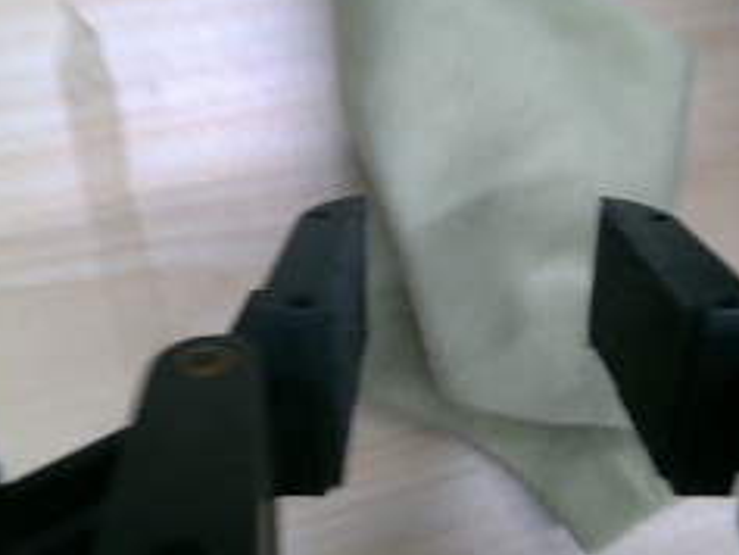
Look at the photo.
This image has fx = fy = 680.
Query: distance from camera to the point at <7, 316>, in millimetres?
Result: Approximately 138 millimetres.
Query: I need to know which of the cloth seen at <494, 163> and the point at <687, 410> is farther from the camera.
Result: The cloth seen at <494, 163>.
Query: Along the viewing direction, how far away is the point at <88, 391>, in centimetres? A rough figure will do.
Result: Approximately 14 centimetres.
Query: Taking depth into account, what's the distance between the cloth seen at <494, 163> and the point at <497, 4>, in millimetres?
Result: Approximately 30 millimetres.
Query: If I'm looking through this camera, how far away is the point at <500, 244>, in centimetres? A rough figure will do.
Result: Approximately 12 centimetres.
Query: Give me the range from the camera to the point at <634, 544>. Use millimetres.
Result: Approximately 140 millimetres.
